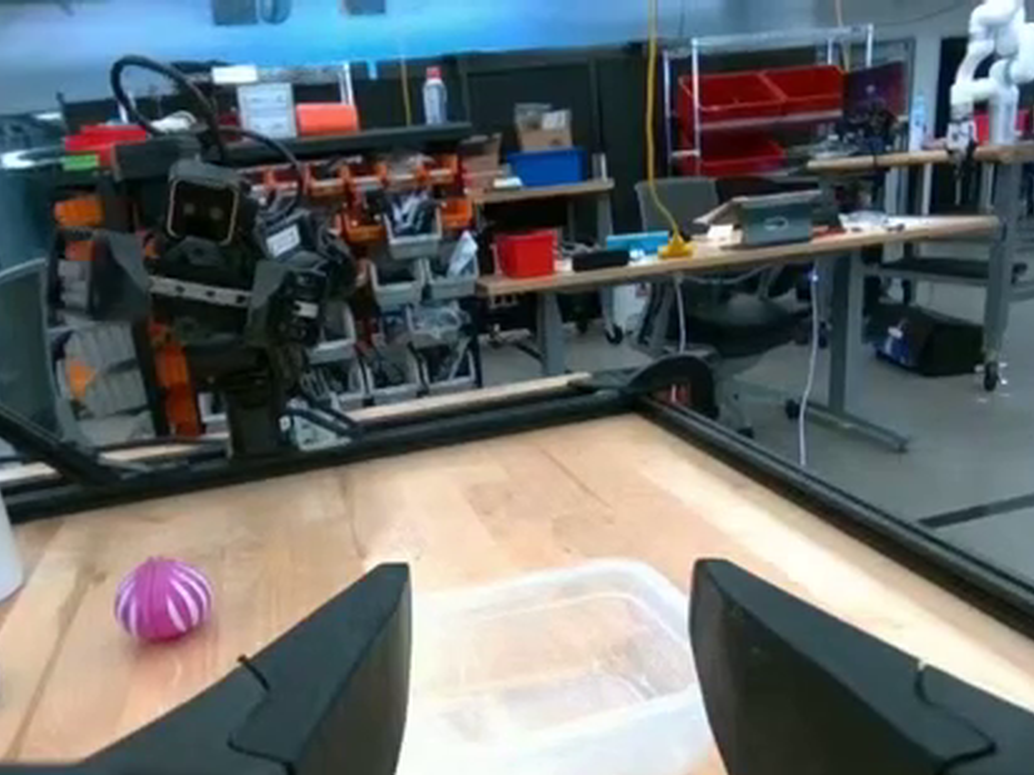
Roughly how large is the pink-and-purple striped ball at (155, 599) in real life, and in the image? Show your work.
True size ≈ 5.4 cm
Edges: (116, 599), (212, 599)
Apparent size = 212 − 116 = 96 px
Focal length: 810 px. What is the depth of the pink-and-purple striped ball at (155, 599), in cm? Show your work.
Depth = focal length × true size / apparent size = 810 × 5.4 / 96 = 45.6 cm
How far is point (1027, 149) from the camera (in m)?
3.048
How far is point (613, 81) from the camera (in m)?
3.766
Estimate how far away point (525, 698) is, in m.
0.396
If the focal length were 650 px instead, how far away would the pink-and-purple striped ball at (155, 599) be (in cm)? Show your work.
Depth = focal length × true size / apparent size = 650 × 5.4 / 96 = 36.6 cm
